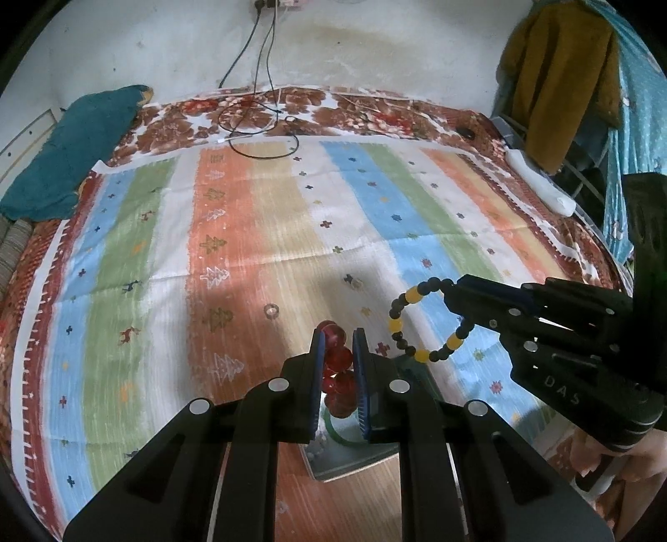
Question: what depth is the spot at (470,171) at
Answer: ~72.9 centimeters

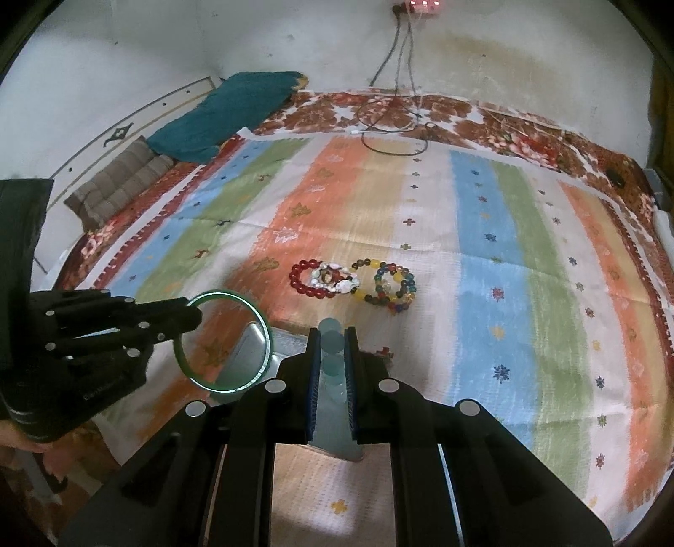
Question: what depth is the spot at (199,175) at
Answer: ~60.7 centimeters

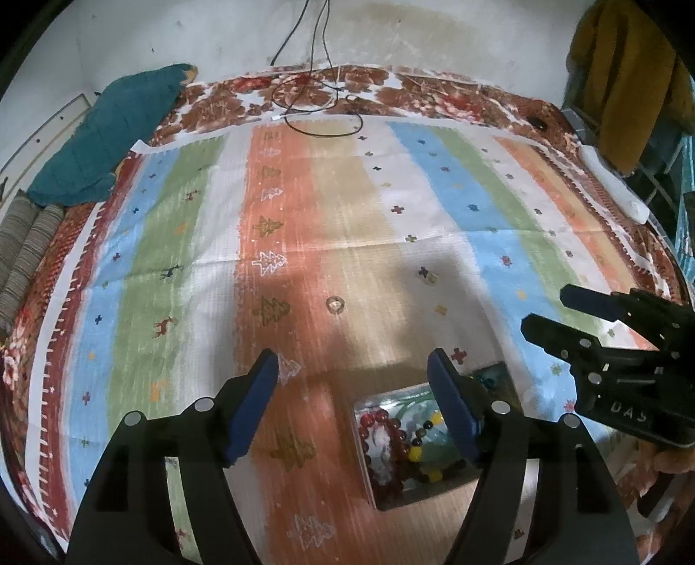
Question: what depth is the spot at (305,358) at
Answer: ~25.3 centimeters

